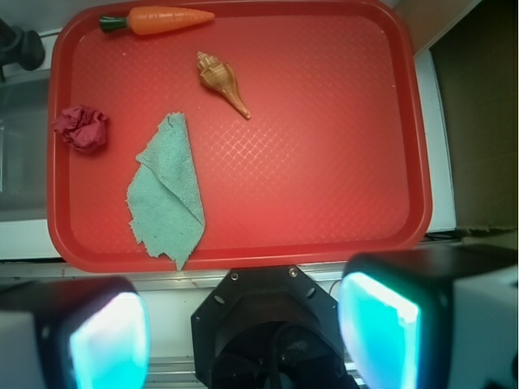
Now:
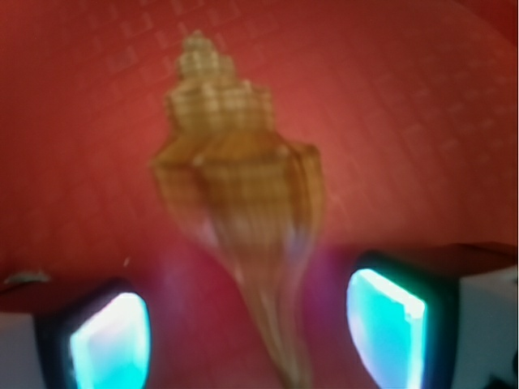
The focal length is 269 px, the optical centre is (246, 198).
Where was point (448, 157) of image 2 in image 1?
[263, 57]
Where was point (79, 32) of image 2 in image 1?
[162, 62]
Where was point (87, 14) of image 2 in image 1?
[162, 57]
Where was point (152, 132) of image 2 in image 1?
[192, 79]
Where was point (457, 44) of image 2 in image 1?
[257, 29]
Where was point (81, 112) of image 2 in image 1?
[172, 81]
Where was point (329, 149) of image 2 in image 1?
[234, 67]
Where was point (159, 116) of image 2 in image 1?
[192, 74]
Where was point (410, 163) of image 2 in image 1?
[255, 62]
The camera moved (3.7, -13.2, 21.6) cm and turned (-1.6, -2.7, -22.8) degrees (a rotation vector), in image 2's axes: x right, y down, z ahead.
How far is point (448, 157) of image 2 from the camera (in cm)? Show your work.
Match in image 1: (263, 57)
Lens distortion: too large to triangulate
Depth ≈ 7.2 cm
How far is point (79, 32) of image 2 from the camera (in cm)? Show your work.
Match in image 1: (162, 62)
Lens distortion: too large to triangulate
Depth ≈ 7.5 cm
